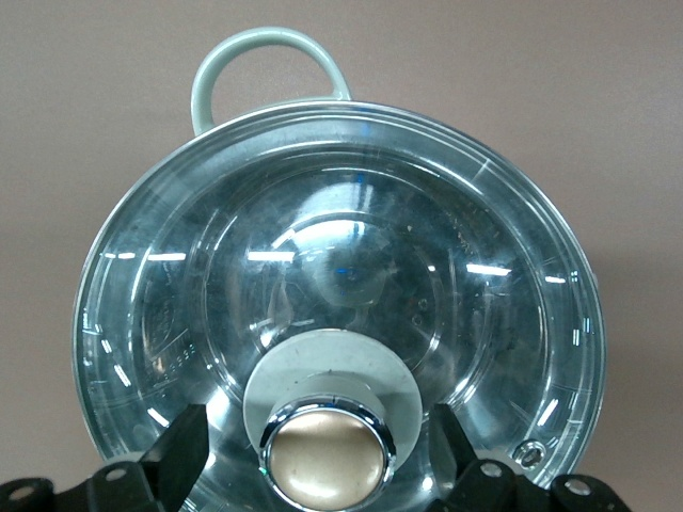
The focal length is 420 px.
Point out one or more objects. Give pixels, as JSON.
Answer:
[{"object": "glass lid", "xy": [342, 277]}]

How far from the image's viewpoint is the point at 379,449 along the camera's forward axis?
13.2 centimetres

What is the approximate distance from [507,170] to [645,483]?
34.1cm

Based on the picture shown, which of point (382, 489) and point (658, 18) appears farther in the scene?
point (658, 18)

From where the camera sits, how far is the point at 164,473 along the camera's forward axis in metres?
0.12

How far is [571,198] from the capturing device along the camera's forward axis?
301 mm

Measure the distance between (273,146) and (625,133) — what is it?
10.20 inches

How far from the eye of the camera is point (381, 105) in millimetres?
167

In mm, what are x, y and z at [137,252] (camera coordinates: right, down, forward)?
(-98, -4, 194)

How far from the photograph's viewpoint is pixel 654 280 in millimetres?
311

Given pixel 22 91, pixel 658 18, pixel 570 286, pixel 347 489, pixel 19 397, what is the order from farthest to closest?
pixel 19 397 → pixel 22 91 → pixel 658 18 → pixel 570 286 → pixel 347 489

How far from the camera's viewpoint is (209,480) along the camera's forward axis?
0.22 metres

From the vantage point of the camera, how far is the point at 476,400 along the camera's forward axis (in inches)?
8.54

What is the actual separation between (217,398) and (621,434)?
1.063ft

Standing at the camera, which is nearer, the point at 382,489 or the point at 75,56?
the point at 382,489

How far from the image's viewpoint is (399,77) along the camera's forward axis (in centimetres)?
28.9

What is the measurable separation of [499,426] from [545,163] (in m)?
0.19

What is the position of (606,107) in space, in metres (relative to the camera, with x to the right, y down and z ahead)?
(0.184, -0.108, 0.288)
